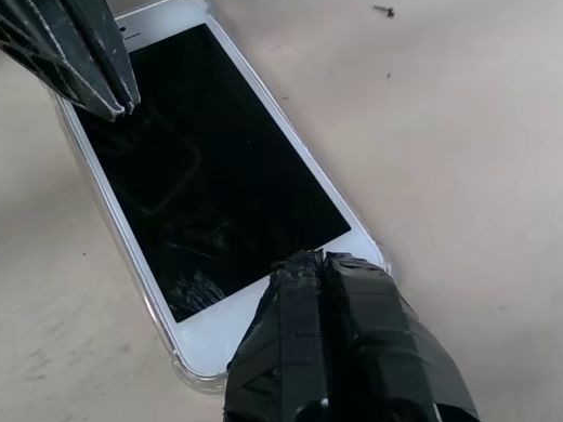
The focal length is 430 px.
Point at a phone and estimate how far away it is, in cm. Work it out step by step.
Position in the image: (211, 189)
Endpoints: (116, 238), (286, 119)
Span in the image = √((286 − 116)² + (238 − 119)²) = 208 px
Physical span ≈ 6.0 cm
Depth = focal length × physical span ÷ span in the image = 430 × 6.0 ÷ 208 = 12.4 cm
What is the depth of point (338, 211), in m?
0.118
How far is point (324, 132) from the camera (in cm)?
13.1
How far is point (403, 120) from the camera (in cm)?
13.2
